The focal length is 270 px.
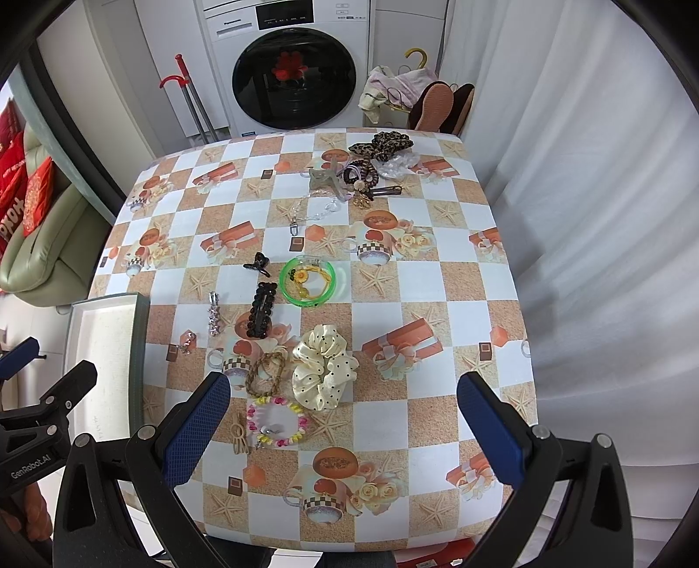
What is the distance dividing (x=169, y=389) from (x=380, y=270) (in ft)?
1.146

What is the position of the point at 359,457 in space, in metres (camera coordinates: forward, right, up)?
(0.281, 0.020, -0.189)

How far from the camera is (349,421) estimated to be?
29.9 centimetres

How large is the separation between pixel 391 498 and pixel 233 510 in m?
0.201

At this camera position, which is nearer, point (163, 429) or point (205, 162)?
point (163, 429)

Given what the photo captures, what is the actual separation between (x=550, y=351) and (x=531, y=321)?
99 millimetres

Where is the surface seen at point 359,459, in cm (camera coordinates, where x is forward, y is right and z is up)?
(28.0, 2.0, -19.2)

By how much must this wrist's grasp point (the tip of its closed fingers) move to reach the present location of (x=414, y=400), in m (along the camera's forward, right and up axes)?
(0.178, 0.087, -0.088)

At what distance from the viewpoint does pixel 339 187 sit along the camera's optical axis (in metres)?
0.408

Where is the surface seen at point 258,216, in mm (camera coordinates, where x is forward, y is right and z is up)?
(417, -139, 137)

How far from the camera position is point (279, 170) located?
0.456m

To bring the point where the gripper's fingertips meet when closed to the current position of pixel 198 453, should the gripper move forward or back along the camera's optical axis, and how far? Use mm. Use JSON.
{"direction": "back", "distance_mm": 55}

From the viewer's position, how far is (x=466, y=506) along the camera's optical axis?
0.242m

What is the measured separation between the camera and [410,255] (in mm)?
385

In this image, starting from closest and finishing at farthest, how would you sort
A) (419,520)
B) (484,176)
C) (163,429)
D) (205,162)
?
(163,429)
(419,520)
(205,162)
(484,176)

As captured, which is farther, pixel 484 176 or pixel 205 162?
pixel 484 176

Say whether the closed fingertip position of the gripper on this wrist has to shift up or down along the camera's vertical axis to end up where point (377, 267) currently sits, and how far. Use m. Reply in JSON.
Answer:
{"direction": "up", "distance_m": 0.080}

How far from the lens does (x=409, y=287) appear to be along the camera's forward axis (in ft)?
1.200

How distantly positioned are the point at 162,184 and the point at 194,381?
0.445m

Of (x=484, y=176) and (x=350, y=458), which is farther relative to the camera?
(x=484, y=176)

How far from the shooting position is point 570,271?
1.296 ft

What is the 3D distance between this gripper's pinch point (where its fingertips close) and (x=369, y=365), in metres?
0.204

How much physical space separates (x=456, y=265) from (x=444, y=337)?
117mm

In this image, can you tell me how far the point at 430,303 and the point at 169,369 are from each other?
1.258ft

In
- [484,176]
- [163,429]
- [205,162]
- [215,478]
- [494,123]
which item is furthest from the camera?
[484,176]

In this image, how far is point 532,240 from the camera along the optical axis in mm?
510

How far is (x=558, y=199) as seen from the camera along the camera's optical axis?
39.4 cm
